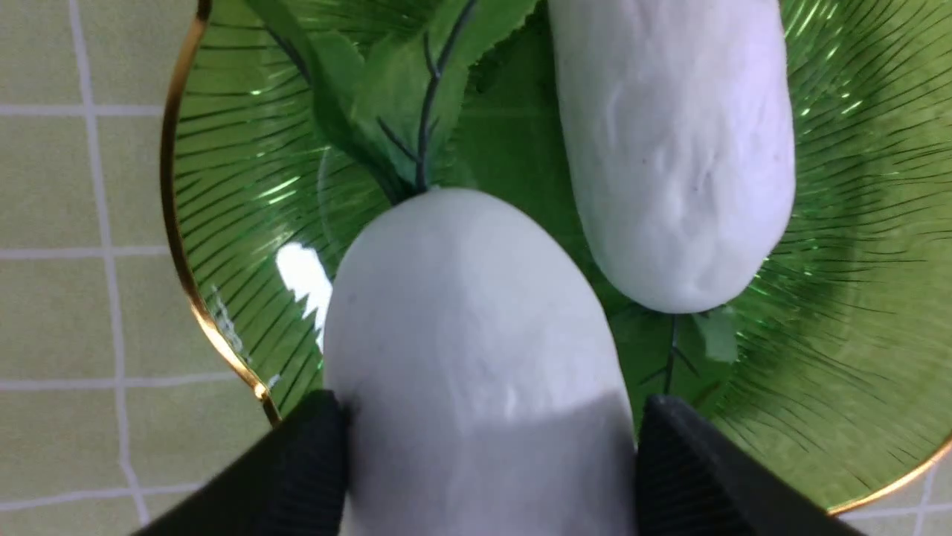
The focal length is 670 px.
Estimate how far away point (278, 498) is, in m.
0.083
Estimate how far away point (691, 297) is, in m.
0.190
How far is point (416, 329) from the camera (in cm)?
10.3
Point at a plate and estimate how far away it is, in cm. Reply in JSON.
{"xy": [855, 297], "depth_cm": 23.1}
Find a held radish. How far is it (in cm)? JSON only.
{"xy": [476, 336], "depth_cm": 10.1}
